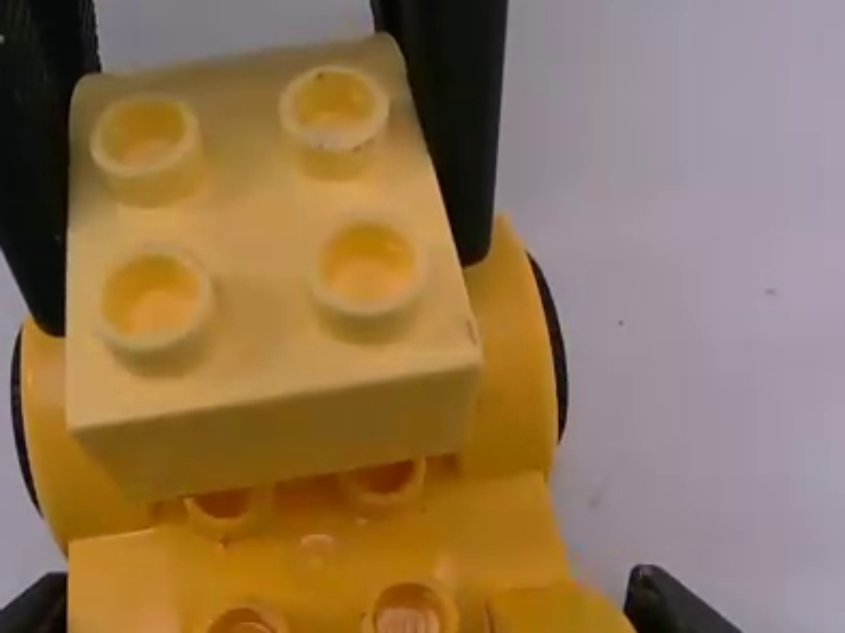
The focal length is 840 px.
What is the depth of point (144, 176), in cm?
7.2
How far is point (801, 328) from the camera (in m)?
0.12
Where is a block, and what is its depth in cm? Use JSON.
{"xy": [270, 315], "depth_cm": 6.9}
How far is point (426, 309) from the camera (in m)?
0.07
